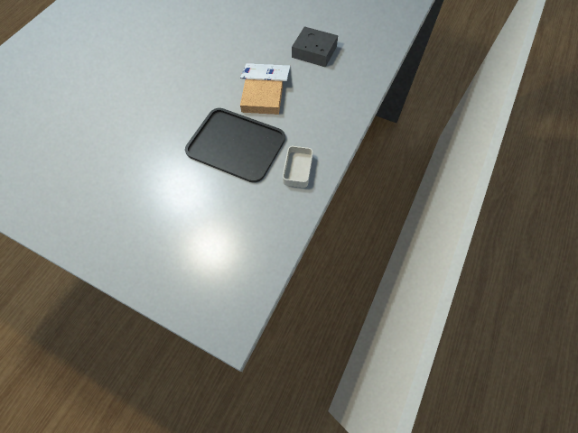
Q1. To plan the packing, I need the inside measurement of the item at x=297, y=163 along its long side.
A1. 0.094 m

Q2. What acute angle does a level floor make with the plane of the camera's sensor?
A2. 25°

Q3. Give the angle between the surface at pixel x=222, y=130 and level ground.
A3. 0°

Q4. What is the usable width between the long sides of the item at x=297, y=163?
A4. 0.057 m

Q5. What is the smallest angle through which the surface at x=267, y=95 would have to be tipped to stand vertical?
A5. 90°

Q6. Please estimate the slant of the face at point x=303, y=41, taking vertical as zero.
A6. 89°

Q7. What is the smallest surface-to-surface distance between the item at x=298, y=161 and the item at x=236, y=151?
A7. 0.026 m

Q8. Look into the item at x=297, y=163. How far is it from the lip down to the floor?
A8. 0.024 m

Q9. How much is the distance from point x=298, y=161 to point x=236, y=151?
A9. 0.162 m

